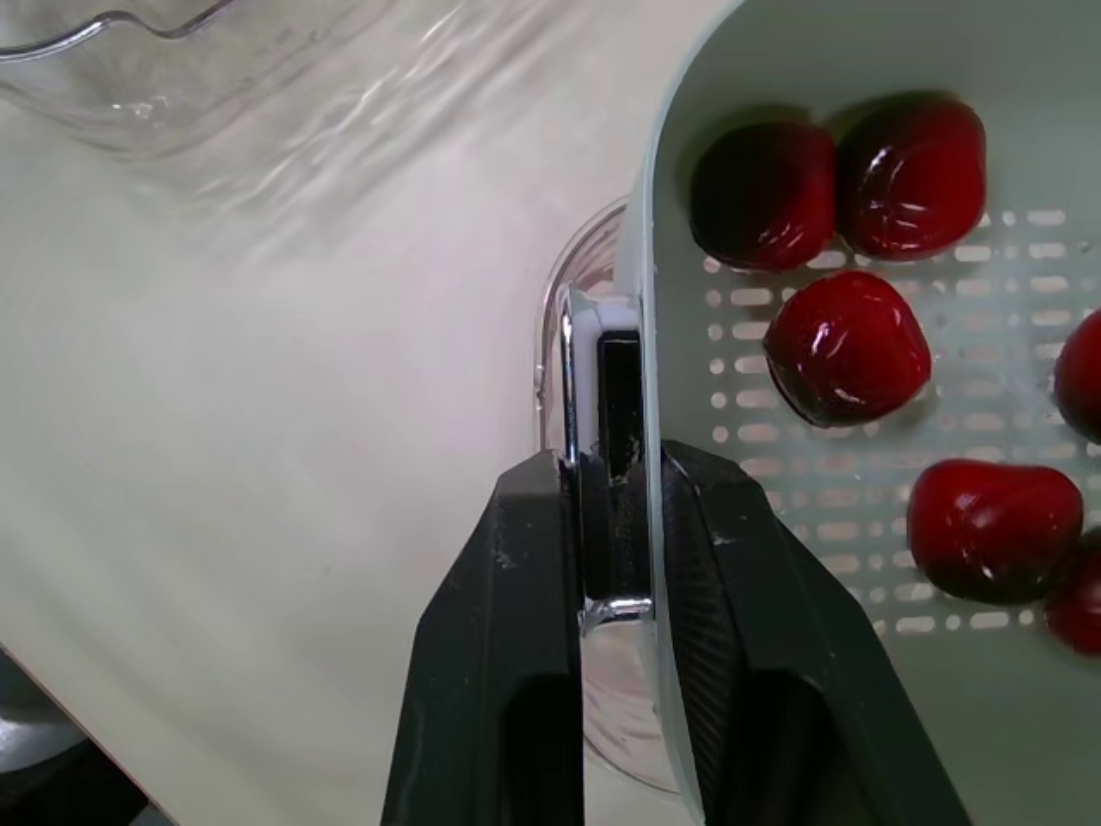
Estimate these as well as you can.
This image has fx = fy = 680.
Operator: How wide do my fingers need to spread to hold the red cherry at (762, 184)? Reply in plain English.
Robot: Edge to edge, the red cherry at (762, 184) spans 0.026 m.
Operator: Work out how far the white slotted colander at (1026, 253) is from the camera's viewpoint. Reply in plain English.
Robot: The distance from the camera to the white slotted colander at (1026, 253) is 0.144 m.
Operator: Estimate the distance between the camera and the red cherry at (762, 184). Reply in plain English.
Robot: In this image, the depth of the red cherry at (762, 184) is roughly 0.121 m.
